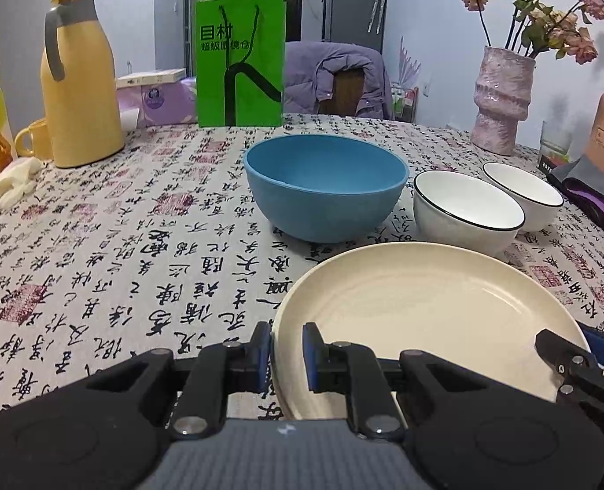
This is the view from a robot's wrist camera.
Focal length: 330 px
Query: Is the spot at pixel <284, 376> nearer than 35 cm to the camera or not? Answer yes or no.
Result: Yes.
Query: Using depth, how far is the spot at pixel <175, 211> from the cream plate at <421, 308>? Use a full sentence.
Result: Between the spot at pixel <175, 211> and the cream plate at <421, 308>, the distance is 27 cm.
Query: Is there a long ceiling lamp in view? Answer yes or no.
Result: No.
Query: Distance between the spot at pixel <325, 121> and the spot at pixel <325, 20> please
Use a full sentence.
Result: Measured in 3D, the distance from the spot at pixel <325, 121> to the spot at pixel <325, 20> is 270 cm.
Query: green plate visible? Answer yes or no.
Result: No.
